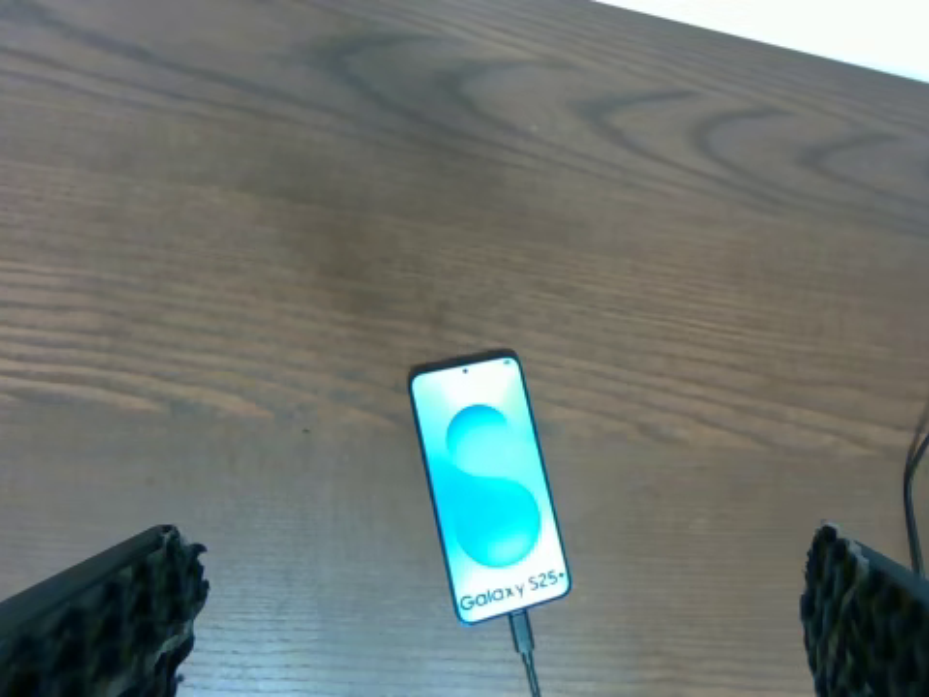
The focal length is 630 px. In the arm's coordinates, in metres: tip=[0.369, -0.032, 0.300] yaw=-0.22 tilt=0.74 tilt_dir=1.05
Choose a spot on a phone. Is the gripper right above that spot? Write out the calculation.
Phone: at (496, 521)
Where the gripper would land: (372, 522)
Error right in the picture: about 0.075 m
Error up in the picture: about 0.002 m
Picture right, in the arm's axes = (cos(yaw), sin(yaw)) = (cos(-0.22), sin(-0.22)) = (0.976, -0.218)
Picture up, in the arm's axes = (-sin(yaw), cos(yaw)) = (0.218, 0.976)
Move = error right * picture right + error up * picture up = 0.075 * (0.976, -0.218) + 0.002 * (0.218, 0.976) = (0.074, -0.014) m
Goal = tip + move = (0.369, -0.032) + (0.074, -0.014) = (0.443, -0.046) m
Distance to move = sqrt(0.074^2 + (-0.014)^2) = 0.075 m
Lined up (within 0.02 m)? 0.075 >= 0.02, so no
